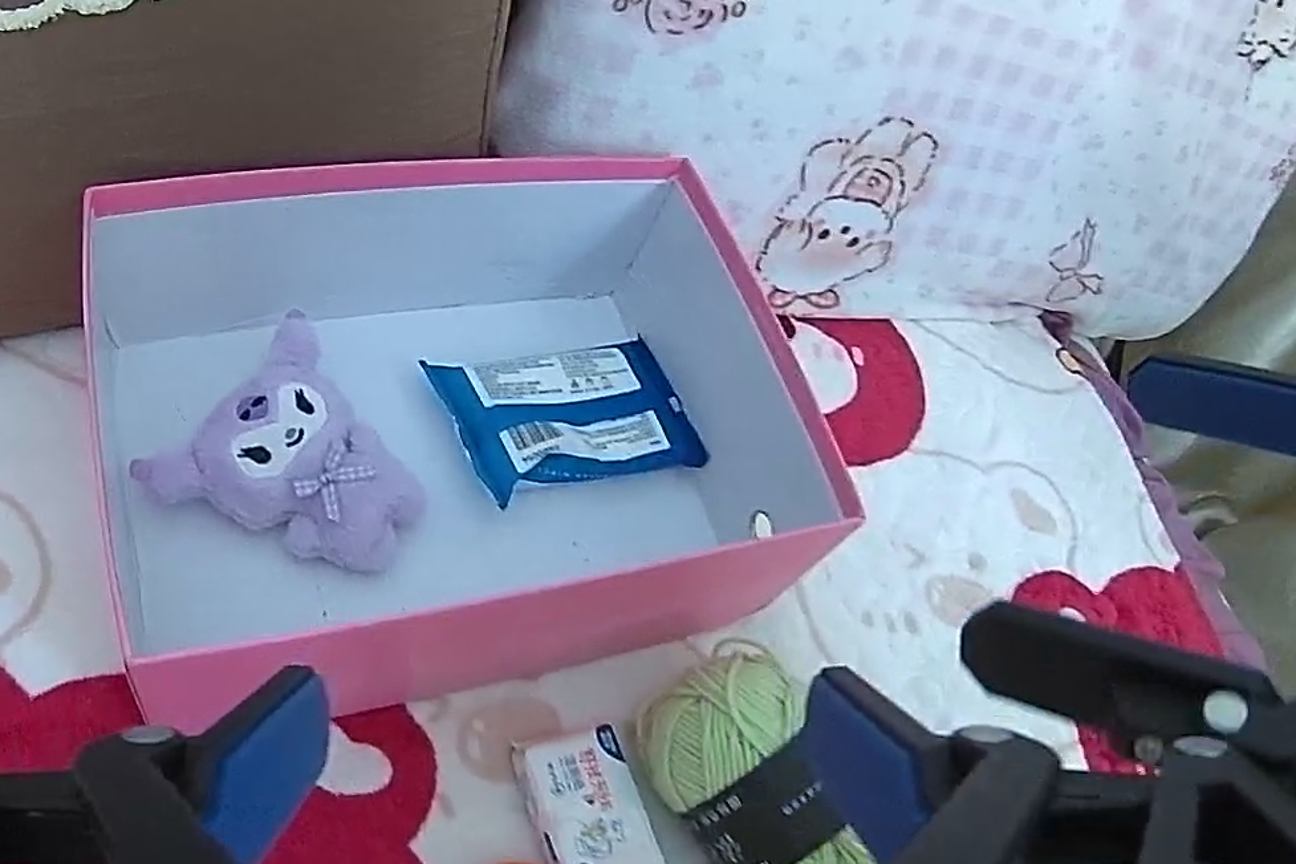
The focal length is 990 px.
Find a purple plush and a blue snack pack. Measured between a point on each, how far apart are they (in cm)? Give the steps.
Purple plush: at (285, 451), depth ≈ 41.1 cm
Blue snack pack: at (581, 416), depth ≈ 48.7 cm
Difference across the image ≈ 12.8 cm
Depth difference = 48.7 - 41.1 = 7.6 cm
Distance = sqrt(difference across the image^2 + depth difference^2) = sqrt(12.8^2 + 7.6^2) = 14.9 cm
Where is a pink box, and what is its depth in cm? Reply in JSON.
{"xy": [411, 259], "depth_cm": 47.3}
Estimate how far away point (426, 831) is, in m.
0.384
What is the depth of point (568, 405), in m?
0.485
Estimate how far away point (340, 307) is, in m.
0.489
